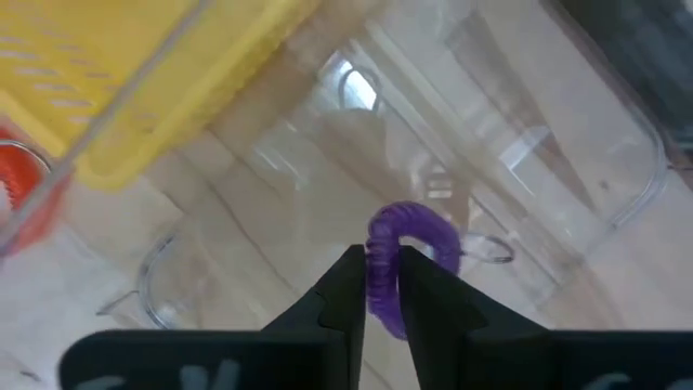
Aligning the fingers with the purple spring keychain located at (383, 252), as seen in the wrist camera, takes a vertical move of 0.2 cm up.
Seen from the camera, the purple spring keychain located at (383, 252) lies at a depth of 10.7 cm.
